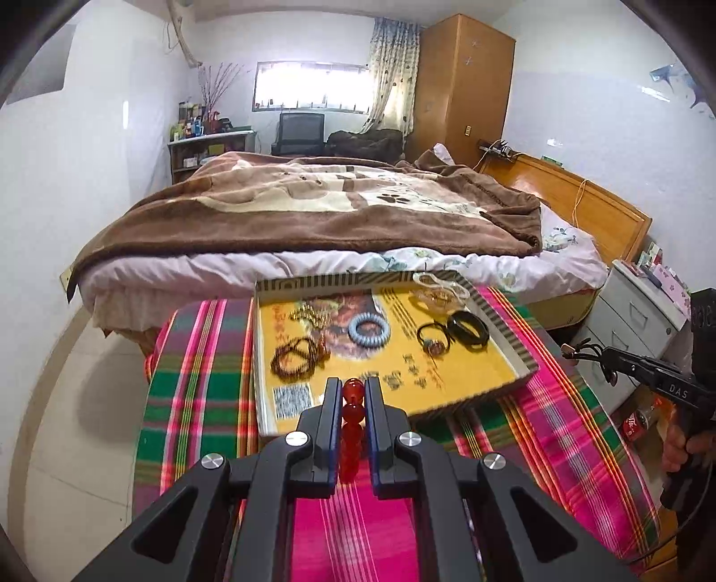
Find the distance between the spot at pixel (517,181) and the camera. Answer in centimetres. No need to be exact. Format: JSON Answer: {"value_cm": 155}
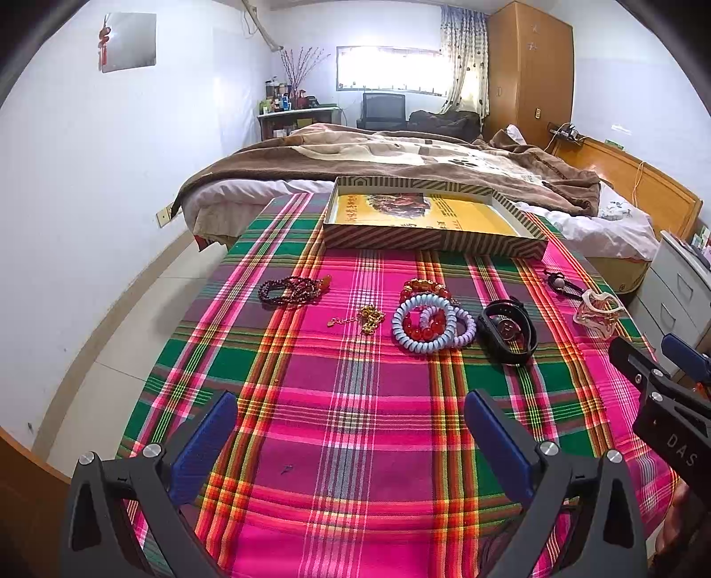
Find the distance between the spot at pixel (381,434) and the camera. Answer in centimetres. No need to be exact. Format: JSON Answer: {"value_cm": 17}
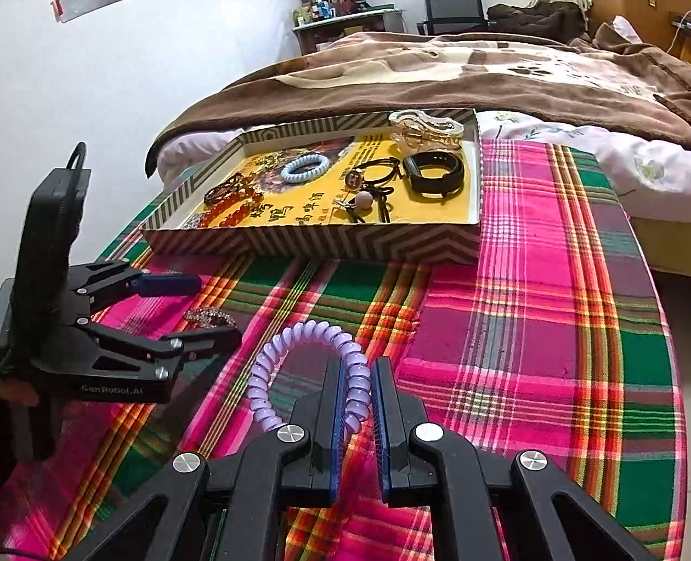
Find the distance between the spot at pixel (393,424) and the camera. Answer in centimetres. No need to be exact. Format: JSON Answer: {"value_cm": 8}
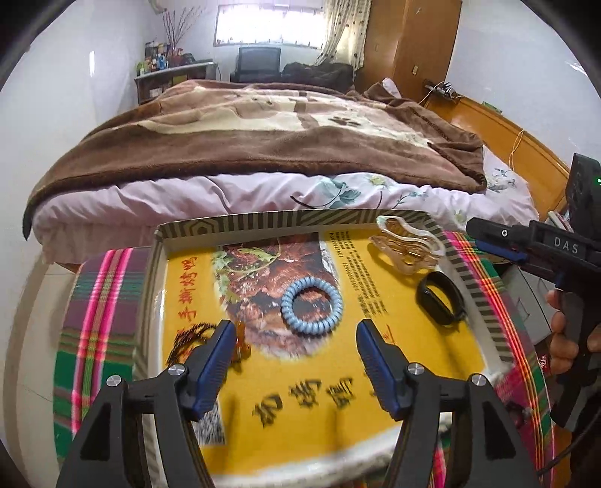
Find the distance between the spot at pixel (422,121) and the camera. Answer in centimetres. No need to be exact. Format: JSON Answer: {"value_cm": 106}
